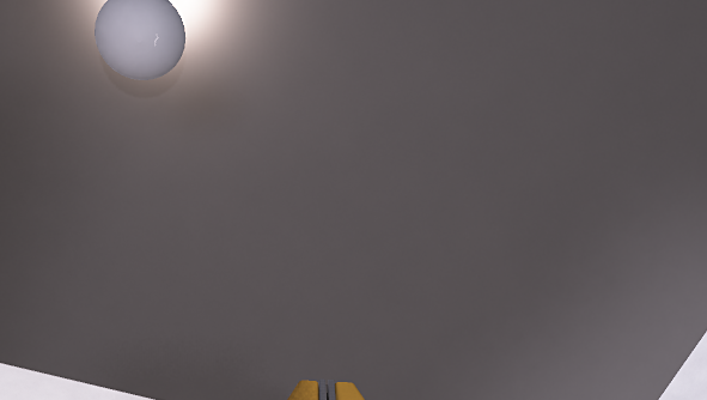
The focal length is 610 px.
Prompt: The ball @ (140, 34) — depth in mm?
Response: 252

Prompt: The point at (241, 301) — depth in mm?
Response: 353

Prompt: The point at (254, 19) — depth in mm?
Response: 301

